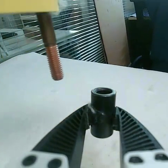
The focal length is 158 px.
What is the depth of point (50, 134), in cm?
9.7
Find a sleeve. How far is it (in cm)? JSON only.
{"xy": [103, 109], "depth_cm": 12.7}
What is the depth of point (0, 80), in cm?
48.5
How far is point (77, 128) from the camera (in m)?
0.104
